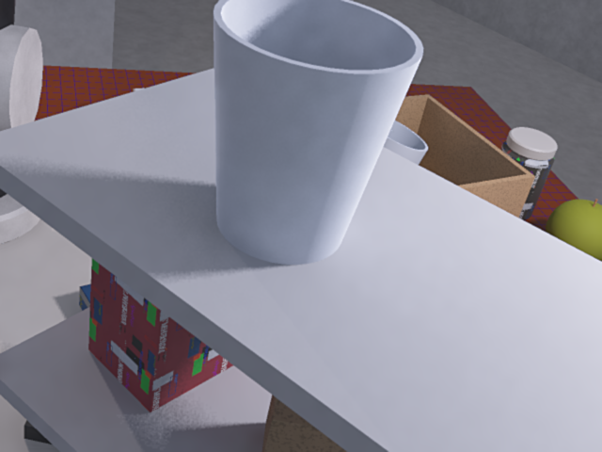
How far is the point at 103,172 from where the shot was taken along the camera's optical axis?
374 millimetres

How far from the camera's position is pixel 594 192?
298.6 centimetres

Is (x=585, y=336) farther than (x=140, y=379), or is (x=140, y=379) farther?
(x=140, y=379)

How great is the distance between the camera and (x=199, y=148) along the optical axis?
16.10 inches

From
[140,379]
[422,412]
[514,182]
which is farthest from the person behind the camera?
[514,182]

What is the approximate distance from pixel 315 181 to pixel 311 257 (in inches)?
1.76

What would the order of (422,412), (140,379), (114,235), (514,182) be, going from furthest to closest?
(514,182) → (140,379) → (114,235) → (422,412)

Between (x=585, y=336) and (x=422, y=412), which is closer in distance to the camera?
(x=422, y=412)

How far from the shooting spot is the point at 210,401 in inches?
18.29

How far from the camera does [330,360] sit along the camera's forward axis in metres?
0.297

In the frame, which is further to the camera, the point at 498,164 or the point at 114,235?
the point at 498,164

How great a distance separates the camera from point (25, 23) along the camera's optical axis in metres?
2.210

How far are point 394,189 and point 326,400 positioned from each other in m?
0.159

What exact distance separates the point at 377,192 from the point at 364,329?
0.354 ft

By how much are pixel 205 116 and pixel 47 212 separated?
12.0 cm

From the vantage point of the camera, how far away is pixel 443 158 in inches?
38.85

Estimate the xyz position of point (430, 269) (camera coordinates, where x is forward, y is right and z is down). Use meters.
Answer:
(0.357, 0.059, 0.020)

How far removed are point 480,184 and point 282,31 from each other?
1.724ft

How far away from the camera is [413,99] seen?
98.5 cm

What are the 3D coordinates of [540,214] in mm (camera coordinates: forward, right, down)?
(1048, 320, -16)

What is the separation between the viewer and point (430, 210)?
0.399m

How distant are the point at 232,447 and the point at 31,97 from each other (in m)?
0.478

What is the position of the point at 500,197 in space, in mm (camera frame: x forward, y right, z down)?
(859, 219, -31)
